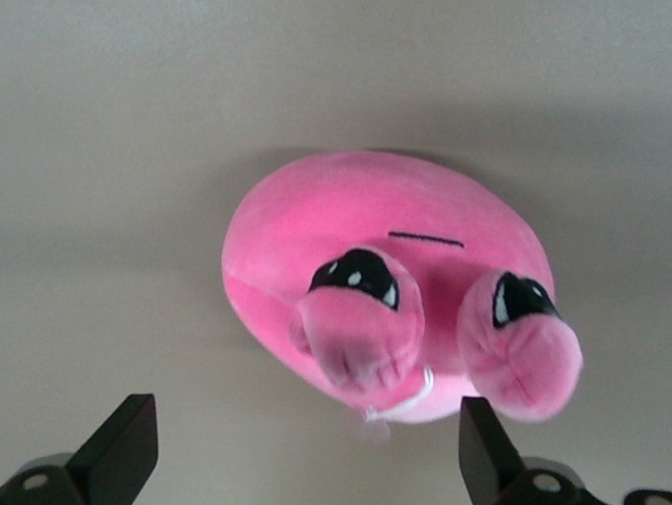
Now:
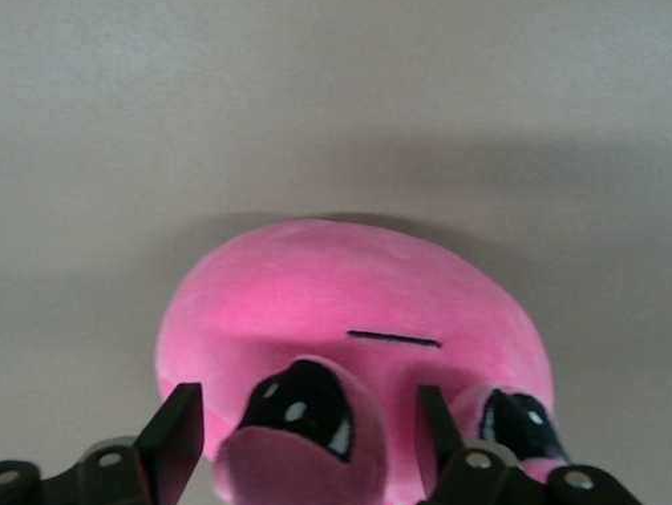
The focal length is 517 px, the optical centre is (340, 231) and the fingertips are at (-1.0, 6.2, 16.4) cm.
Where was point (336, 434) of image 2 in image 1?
[387, 293]
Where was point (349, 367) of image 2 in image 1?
[392, 255]
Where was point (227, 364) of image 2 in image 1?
[290, 259]
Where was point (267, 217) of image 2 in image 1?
[312, 151]
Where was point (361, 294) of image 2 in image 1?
[400, 204]
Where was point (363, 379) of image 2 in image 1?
[403, 264]
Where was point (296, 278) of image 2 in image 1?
[346, 191]
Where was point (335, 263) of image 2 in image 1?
[377, 181]
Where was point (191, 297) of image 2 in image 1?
[255, 209]
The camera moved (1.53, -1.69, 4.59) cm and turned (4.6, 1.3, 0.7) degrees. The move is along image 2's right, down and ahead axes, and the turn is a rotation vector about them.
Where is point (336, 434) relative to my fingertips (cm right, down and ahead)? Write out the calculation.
Same point in image 1: (387, 293)
Lens distortion: small
Corrected for the turn = (387, 293) rotated by (-4.6, -1.3, -0.7) degrees = (377, 335)
Shift in y = 335 - 434 = -99 px
Pixels from centre = 335 - 231 = 104 px
Depth = (focal length · move down - pixels from centre · move ahead) / shift = (517 · (-1.69) - 104 · 4.59) / (-99) = (-873.73 - 477.36) / (-99) = -1351.09 / (-99) = 13.6 cm
Right of the camera = (x - centre x) · depth / focal length = (336 - 340) · 13.6 / 517 = -0.1 cm
Down from the camera = (y - centre y) · depth / focal length = (434 - 231) · 13.6 / 517 = 5.3 cm
Offset = (right, down, depth) - fingertips = (-0.1, 5.3, 13.6) - (-1.0, 6.2, 16.4) = (0.9, -0.9, -2.8) cm
Would closing now pinch that exact spot? maybe
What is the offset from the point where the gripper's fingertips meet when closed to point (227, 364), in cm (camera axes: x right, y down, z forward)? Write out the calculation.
Same point in image 1: (290, 259)
Lens distortion: small
Corrected for the turn = (290, 259) rotated by (-4.6, -1.3, -0.7) degrees = (278, 302)
Shift in y = 302 - 364 = -62 px
Pixels from centre = 302 - 231 = 71 px
Depth = (focal length · move down - pixels from centre · move ahead) / shift = (517 · (-1.69) - 71 · 4.59) / (-62) = (-873.73 - 325.89) / (-62) = -1199.62 / (-62) = 19.3 cm
Right of the camera = (x - centre x) · depth / focal length = (227 - 340) · 19.3 / 517 = -4.2 cm
Down from the camera = (y - centre y) · depth / focal length = (364 - 231) · 19.3 / 517 = 5.0 cm
Offset = (right, down, depth) - fingertips = (-4.2, 5.0, 19.3) - (-1.0, 6.2, 16.4) = (-3.2, -1.2, 2.9) cm
Would closing now pinch that exact spot? no
